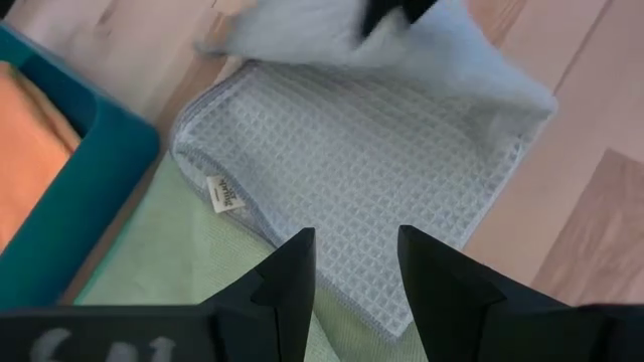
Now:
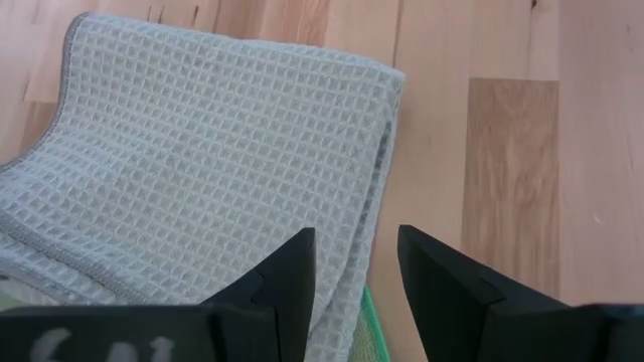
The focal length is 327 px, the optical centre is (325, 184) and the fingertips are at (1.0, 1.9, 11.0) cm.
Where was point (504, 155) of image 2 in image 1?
[605, 226]
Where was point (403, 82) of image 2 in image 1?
[551, 116]
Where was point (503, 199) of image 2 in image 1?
[587, 260]
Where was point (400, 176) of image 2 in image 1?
[504, 209]
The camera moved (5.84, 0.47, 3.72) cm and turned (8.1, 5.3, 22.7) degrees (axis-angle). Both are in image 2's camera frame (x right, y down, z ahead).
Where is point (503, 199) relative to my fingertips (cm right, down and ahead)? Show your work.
Same point in image 1: (587, 260)
Lens distortion: small
Corrected for the turn = (587, 260) rotated by (-8.1, -5.3, -22.7) degrees = (563, 204)
Shift in x = 563 − 503 = 60 px
Pixels from centre = 563 − 325 = 238 px
Depth = (focal length × move right − pixels from centre × move ahead) / shift = (327 × 5.84 − 238 × 3.72) / 60 = (1909.68 − 885.36) / 60 = 1024.32 / 60 = 17.1 cm
Right of the camera = (x − centre x) × depth / focal length = (503 − 325) × 17.1 / 327 = 9.3 cm
Down from the camera = (y − centre y) × depth / focal length = (199 − 184) × 17.1 / 327 = 0.8 cm
From the fingertips = (right, down, depth) − fingertips = (9.3, 0.8, 17.1) − (1.0, 1.9, 11.0) = (8.3, -1.1, 6.1) cm
Would closing now pinch that exact spot? no
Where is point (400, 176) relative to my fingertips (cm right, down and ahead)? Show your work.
Same point in image 1: (504, 209)
Lens distortion: small
Corrected for the turn = (504, 209) rotated by (-8.1, -5.3, -22.7) degrees = (473, 190)
Shift in x = 473 − 400 = 73 px
Pixels from centre = 473 − 325 = 148 px
Depth = (focal length × move right − pixels from centre × move ahead) / shift = (327 × 5.84 − 148 × 3.72) / 73 = (1909.68 − 550.56) / 73 = 1359.12 / 73 = 18.6 cm
Right of the camera = (x − centre x) × depth / focal length = (400 − 325) × 18.6 / 327 = 4.3 cm
Down from the camera = (y − centre y) × depth / focal length = (176 − 184) × 18.6 / 327 = -0.5 cm
From the fingertips = (right, down, depth) − fingertips = (4.3, -0.5, 18.6) − (1.0, 1.9, 11.0) = (3.3, -2.4, 7.6) cm
Would closing now pinch that exact spot? no
